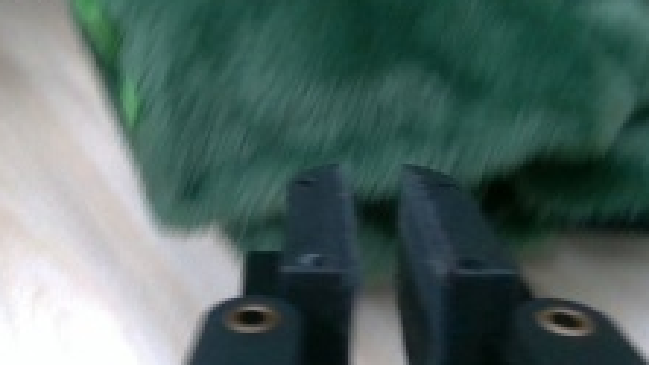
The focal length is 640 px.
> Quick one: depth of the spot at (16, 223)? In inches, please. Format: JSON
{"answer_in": 8}
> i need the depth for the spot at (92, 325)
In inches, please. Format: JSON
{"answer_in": 7}
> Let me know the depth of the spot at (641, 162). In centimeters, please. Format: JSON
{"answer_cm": 16}
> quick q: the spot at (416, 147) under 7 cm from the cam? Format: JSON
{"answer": false}
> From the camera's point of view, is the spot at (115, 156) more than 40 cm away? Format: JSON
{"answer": false}
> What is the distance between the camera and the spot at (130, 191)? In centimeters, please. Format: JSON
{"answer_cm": 22}
